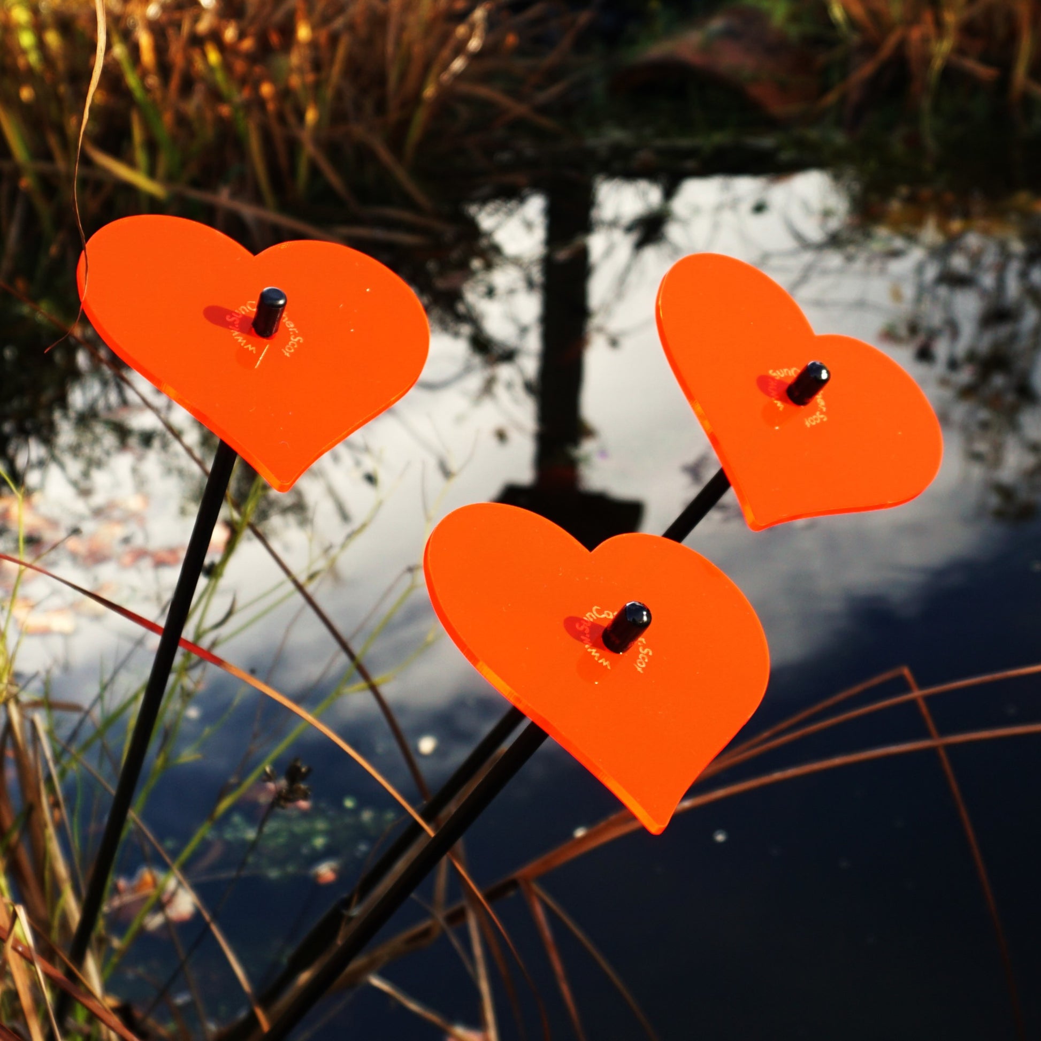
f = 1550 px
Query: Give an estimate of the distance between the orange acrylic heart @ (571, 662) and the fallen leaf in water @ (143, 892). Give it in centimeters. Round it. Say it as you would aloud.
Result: Forty-six centimetres.
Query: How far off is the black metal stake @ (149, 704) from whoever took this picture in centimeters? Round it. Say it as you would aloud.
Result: Forty-seven centimetres.
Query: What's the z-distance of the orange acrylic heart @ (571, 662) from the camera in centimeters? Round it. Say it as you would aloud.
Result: Forty centimetres.
